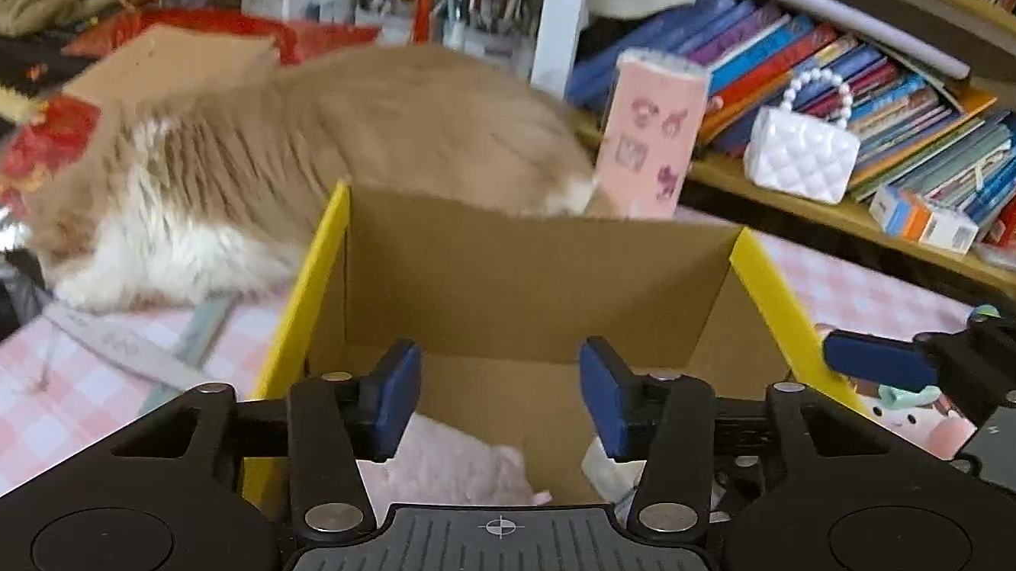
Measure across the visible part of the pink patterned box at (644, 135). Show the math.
Physical size ≈ 8.0 cm
Opposite edges: (605, 127), (693, 146)
Size in pixels = √((693 - 605)² + (146 - 127)²) = 90 px
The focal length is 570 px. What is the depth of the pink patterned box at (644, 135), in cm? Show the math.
Distance from the camera = focal length × physical size / size in pixels = 570 × 8.0 / 90 = 50.7 cm
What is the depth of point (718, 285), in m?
0.333
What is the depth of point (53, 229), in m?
0.326
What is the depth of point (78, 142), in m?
0.478
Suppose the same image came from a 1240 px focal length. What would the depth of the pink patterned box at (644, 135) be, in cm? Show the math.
Distance from the camera = focal length × physical size / size in pixels = 1240 × 8.0 / 90 = 110.2 cm
